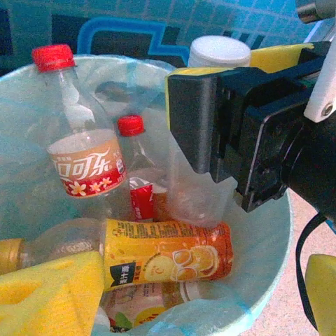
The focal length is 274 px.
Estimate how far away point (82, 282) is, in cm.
7.8
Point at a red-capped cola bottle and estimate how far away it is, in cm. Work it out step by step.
Location: (81, 162)
Endpoints: (46, 144), (112, 125)
Apparent span = sqrt((112 - 46)^2 + (144 - 125)^2) = 69 px
True span ≈ 6.2 cm
Depth = focal length * true span / apparent span = 274 * 6.2 / 69 = 24.6 cm
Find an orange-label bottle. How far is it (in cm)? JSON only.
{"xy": [165, 255], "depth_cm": 24.2}
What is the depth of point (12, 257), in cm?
18.1
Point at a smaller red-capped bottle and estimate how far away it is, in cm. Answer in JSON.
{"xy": [136, 168], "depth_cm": 33.1}
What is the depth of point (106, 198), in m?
0.26
